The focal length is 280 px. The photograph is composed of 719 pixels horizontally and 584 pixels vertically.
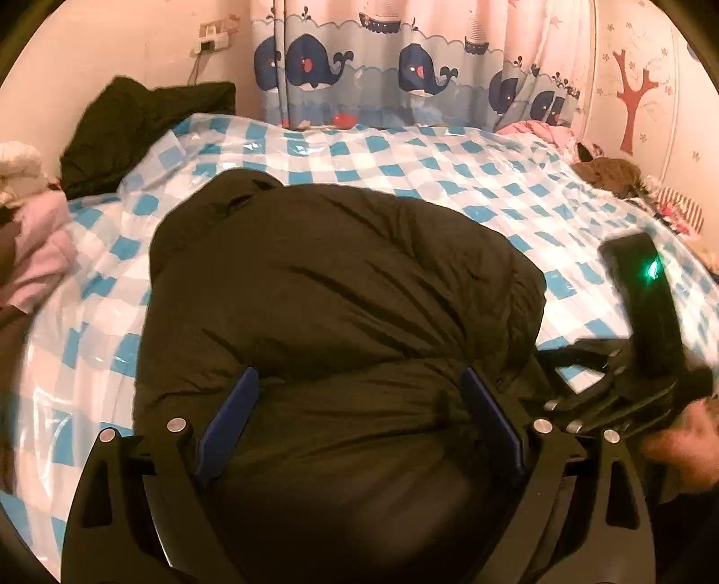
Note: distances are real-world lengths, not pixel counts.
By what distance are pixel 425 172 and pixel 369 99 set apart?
508 mm

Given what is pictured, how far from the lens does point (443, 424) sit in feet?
0.379

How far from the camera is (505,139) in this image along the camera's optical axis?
800 millimetres

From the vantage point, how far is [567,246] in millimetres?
432

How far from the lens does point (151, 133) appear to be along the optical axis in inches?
17.90

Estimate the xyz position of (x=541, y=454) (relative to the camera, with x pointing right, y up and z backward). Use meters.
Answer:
(0.050, -0.045, -0.054)

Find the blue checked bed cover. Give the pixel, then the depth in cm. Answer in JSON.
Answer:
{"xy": [450, 171], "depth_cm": 63.6}

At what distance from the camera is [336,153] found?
0.647 m

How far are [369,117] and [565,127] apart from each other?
1128mm

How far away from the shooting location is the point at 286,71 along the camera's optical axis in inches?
27.25

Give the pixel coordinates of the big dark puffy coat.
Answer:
[342, 288]

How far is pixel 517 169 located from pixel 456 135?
22.9 cm

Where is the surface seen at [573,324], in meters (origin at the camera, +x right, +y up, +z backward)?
(0.279, -0.042, -0.281)

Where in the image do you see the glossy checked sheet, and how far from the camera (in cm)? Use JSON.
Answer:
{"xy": [405, 157], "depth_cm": 65.0}

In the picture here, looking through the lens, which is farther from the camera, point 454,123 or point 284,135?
point 454,123

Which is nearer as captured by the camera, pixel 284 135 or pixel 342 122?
pixel 284 135

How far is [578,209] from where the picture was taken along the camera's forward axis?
1.976 feet

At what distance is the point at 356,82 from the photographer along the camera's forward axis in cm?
79.7

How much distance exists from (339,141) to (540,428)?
76.9cm

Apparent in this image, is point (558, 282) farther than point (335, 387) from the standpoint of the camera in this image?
Yes
